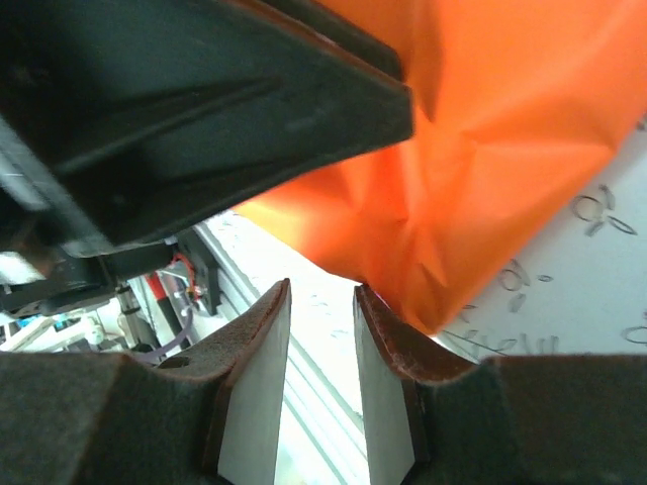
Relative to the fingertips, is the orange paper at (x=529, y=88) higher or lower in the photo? higher
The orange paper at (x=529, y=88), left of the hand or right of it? right
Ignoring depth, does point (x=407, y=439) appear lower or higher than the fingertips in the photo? lower
